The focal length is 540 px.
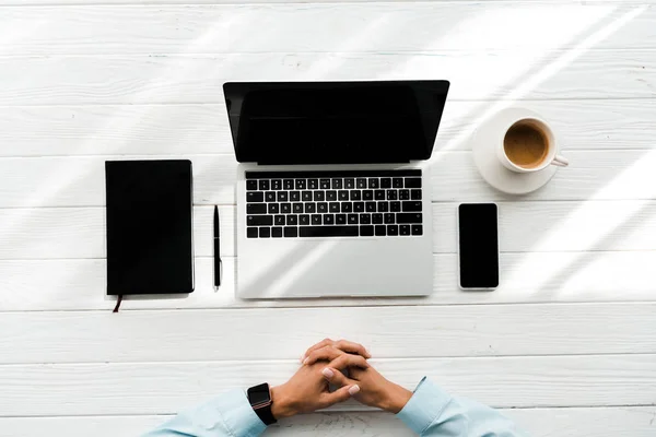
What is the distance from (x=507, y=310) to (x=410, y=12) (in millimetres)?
602

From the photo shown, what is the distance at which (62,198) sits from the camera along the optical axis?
40.5 inches

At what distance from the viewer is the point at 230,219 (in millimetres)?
1027

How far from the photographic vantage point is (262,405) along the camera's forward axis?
0.97 metres

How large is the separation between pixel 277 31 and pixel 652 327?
918 millimetres

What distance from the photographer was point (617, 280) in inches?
41.0

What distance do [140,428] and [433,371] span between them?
22.0 inches

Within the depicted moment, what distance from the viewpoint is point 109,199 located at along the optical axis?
3.29 ft

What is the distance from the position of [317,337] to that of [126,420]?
390 mm

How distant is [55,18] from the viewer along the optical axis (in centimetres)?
104

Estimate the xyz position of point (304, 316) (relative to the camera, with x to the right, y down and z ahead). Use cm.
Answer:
(-4, 18, 102)

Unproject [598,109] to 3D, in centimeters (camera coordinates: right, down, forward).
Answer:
(52, -21, 105)

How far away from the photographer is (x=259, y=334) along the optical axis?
1018mm

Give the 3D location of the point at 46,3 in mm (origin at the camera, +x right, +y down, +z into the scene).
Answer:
(-539, -412, 1037)

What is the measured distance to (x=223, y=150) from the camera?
3.37ft

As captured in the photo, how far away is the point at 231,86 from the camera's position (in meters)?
0.79

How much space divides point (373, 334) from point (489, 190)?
0.35 metres

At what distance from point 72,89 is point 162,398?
2.01ft
